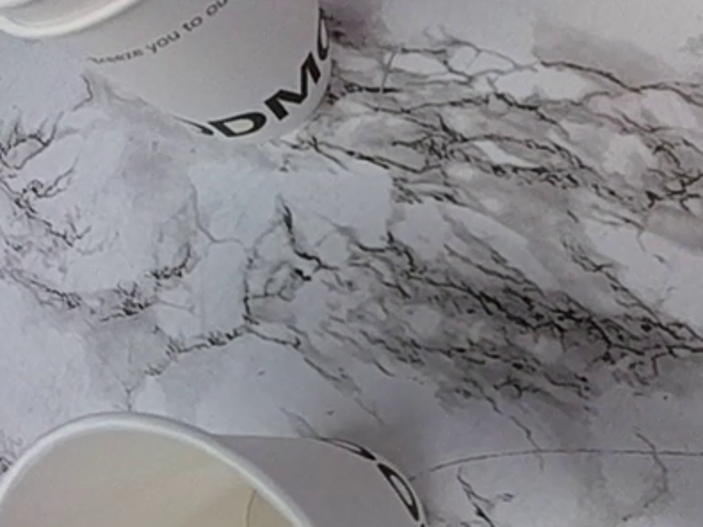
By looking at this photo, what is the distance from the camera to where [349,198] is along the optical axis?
0.714 ft

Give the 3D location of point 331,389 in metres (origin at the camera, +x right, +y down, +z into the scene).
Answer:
(-0.007, 0.042, 0.204)

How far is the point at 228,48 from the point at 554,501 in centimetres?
16.9

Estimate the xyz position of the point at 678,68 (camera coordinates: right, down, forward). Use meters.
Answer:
(0.120, -0.075, 0.199)

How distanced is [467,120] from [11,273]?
206 mm

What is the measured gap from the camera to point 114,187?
0.802 ft

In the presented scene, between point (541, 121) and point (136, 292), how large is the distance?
16.5 cm

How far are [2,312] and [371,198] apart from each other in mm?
173

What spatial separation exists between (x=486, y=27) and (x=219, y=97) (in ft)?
0.347

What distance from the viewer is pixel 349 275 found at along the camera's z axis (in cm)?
21.2

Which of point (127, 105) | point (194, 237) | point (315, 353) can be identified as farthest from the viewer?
point (127, 105)

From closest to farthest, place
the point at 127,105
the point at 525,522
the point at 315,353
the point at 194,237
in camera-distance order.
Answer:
1. the point at 525,522
2. the point at 315,353
3. the point at 194,237
4. the point at 127,105

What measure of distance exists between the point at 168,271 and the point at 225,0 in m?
0.117

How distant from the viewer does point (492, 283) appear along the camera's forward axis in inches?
7.84

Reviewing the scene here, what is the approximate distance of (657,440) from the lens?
0.575 ft

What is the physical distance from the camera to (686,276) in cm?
18.4

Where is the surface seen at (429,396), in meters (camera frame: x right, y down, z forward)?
(0.026, 0.043, 0.196)

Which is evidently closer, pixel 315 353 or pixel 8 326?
pixel 315 353

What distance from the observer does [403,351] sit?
202mm

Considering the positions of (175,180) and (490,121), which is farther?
(175,180)

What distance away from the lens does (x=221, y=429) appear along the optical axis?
211 mm

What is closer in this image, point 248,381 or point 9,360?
point 248,381

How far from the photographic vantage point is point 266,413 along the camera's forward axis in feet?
0.683
